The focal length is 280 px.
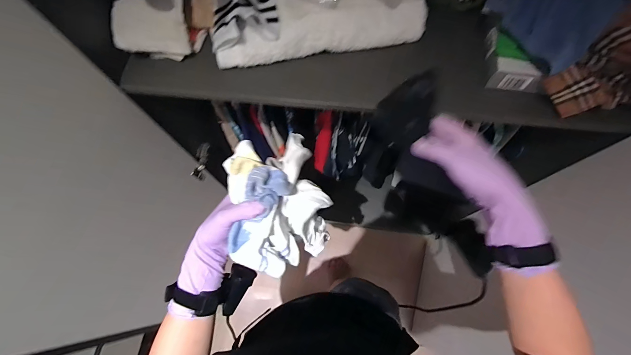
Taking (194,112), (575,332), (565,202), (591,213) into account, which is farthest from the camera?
(194,112)

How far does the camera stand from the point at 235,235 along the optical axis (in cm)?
35.0

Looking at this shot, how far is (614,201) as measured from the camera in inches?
19.44

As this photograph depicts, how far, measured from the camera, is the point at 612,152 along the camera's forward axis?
1.646ft

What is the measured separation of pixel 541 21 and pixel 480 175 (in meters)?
0.278

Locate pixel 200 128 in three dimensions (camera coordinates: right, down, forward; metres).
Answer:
(-0.325, -0.140, 0.803)

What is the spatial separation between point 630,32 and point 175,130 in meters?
0.849

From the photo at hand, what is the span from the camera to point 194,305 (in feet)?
1.230

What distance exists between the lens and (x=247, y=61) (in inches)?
20.01

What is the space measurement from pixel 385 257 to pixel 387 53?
0.887 meters

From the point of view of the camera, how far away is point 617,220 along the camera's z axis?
0.486m

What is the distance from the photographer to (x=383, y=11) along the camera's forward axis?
0.490 meters

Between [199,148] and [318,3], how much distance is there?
0.534m

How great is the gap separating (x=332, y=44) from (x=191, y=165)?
531 mm

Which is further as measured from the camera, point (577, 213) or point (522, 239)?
point (577, 213)

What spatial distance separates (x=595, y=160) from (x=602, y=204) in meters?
0.083

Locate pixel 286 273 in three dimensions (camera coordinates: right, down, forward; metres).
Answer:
(-0.144, 0.478, 1.407)

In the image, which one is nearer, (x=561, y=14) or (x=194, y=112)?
(x=561, y=14)

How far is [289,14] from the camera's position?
479mm

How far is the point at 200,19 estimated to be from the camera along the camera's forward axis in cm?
53.4

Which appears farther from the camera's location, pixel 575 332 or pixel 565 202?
pixel 565 202

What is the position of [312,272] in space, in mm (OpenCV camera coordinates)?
(-16, 472, 1402)

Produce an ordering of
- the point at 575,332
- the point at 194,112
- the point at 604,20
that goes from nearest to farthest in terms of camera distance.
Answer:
the point at 575,332
the point at 604,20
the point at 194,112
